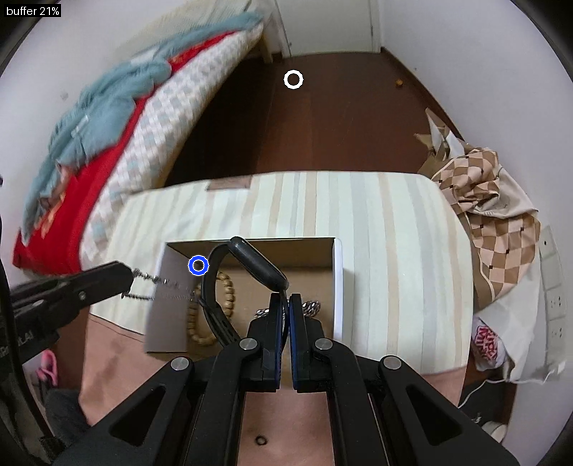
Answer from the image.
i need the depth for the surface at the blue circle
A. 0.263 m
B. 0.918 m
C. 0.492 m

A

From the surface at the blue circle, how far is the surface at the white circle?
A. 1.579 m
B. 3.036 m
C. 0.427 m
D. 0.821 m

A

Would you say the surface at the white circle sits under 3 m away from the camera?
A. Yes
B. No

A

